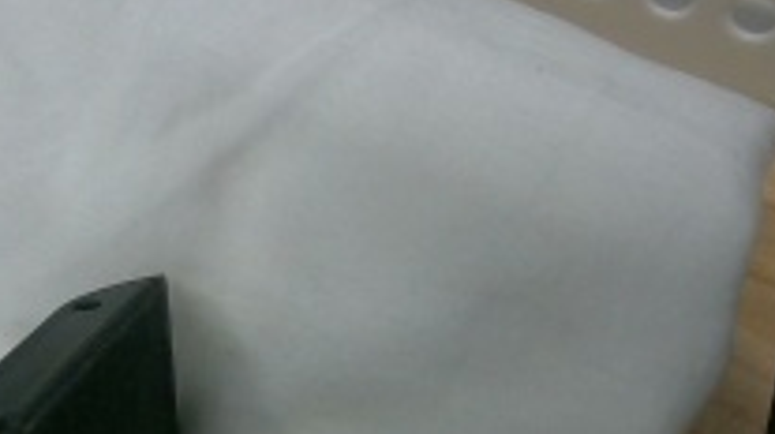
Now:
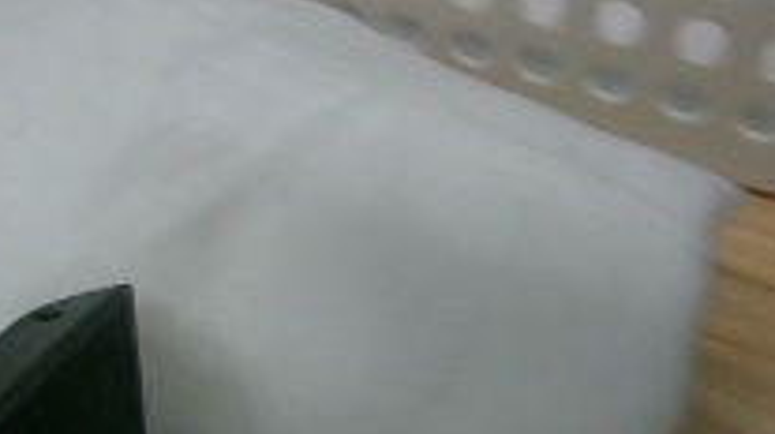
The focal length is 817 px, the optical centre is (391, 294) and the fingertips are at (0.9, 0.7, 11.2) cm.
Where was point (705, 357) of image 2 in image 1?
[754, 306]
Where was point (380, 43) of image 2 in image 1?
out of view
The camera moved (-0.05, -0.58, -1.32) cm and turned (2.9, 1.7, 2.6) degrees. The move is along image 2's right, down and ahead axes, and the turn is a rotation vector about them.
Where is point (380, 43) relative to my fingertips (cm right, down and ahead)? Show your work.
Match in image 1: out of view, so can't triangulate
Estimated depth ≈ 17.0 cm
Right of the camera = (x − centre x) × depth / focal length = (380 − 391) × 17.0 / 817 = -0.2 cm
Down from the camera = (y − centre y) × depth / focal length = (43 − 294) × 17.0 / 817 = -5.2 cm
From the fingertips = (right, down, depth) − fingertips = (-0.2, -5.2, 17.0) − (0.9, 0.7, 11.2) = (-1.1, -5.9, 5.8) cm
Between the fingers? no
